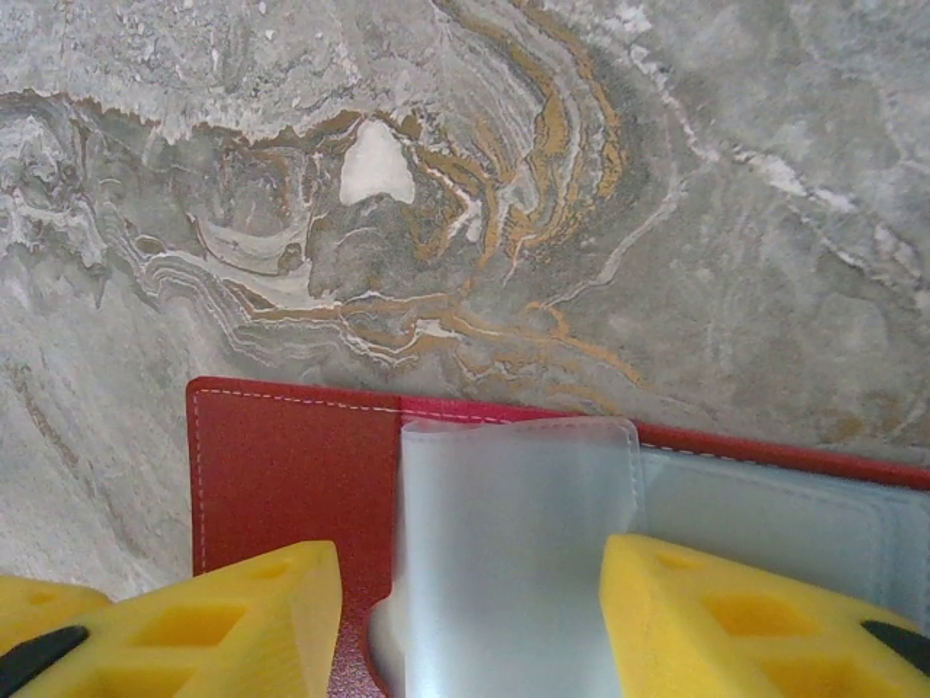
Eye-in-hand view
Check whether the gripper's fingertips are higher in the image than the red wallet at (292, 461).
No.
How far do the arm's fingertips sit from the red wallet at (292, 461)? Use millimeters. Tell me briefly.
Roughly 54 millimetres.
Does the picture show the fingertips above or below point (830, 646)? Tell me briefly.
In the picture, the fingertips are above point (830, 646).
